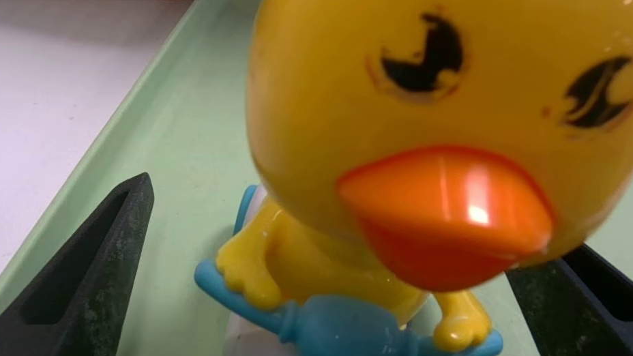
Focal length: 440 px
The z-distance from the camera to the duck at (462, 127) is 4.0 centimetres.
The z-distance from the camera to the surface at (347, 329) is 7.1 centimetres.
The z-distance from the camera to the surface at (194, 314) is 12.4 centimetres.
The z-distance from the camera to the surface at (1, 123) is 16.1 centimetres.
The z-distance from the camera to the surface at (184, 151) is 16.9 centimetres.
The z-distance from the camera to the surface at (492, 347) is 7.7 centimetres.
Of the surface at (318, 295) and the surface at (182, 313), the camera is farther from the surface at (182, 313).
